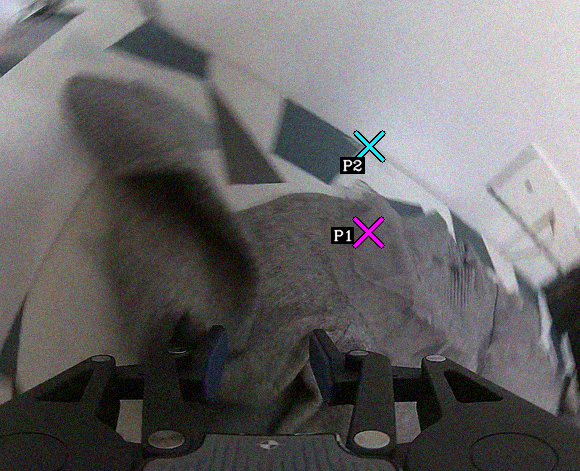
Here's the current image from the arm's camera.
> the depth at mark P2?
about 16.4 inches
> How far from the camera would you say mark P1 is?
about 10.9 inches
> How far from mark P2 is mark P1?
about 7.1 inches
